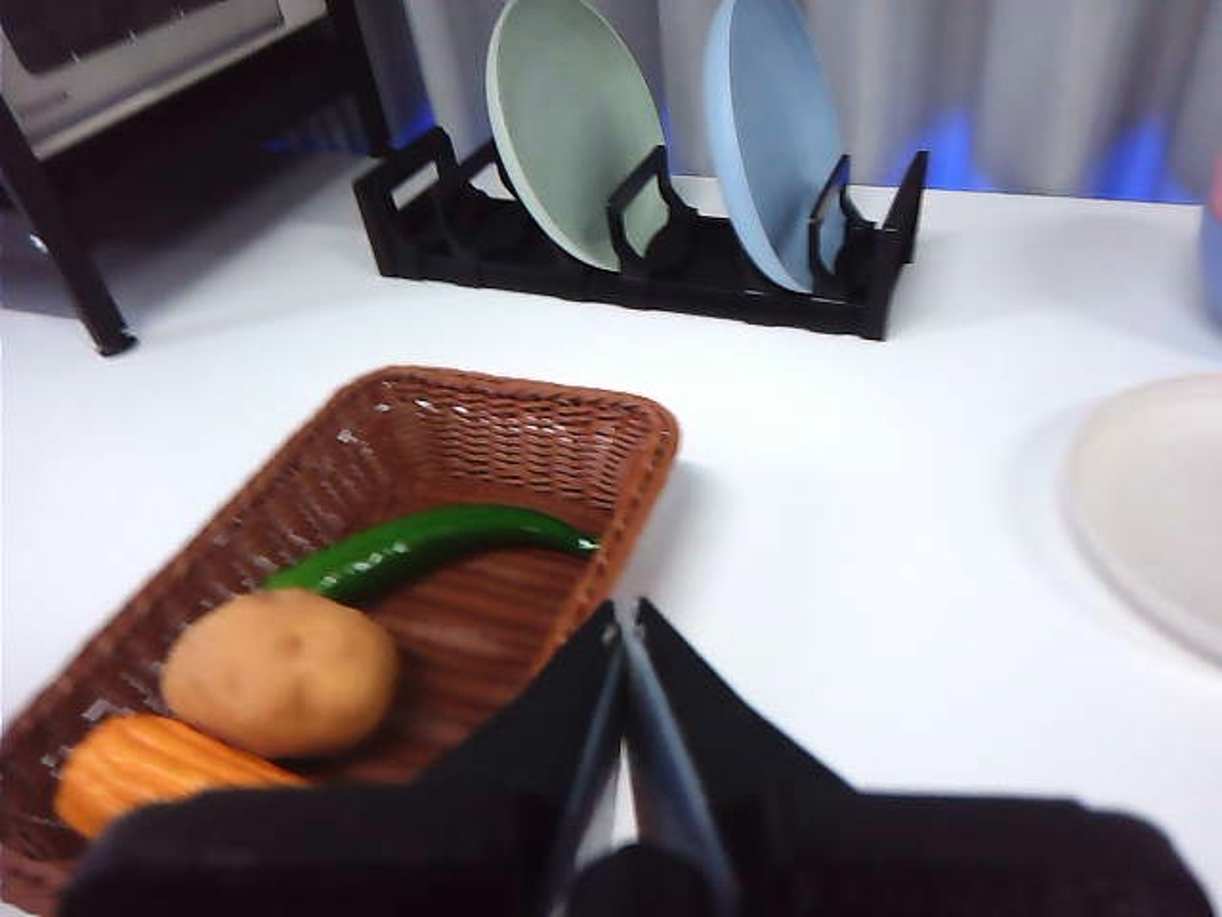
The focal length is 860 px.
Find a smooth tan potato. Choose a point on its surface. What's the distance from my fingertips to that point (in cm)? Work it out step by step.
Where the fingertips would meet: pixel (633, 662), depth ~ 12.3 cm
Smooth tan potato: pixel (279, 669), depth ~ 32.4 cm
Forward = object depth - fingertip depth = 32.4 - 12.3 = 20.1 cm
Right of the fingertips ~ -13.1 cm
Down from the fingertips ~ 5.1 cm
Distance = sqrt(forward**2 + right**2 + down**2) = sqrt(20.1**2 + (-13.1)**2 + 5.1**2) = 24.5 cm
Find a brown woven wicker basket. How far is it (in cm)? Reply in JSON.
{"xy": [468, 635], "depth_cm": 40.1}
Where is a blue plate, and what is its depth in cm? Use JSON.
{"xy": [774, 134], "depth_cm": 60.1}
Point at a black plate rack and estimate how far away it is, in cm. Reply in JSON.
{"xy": [650, 289], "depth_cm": 62.7}
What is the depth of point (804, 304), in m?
0.585
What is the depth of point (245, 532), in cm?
40.2
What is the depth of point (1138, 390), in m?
0.468
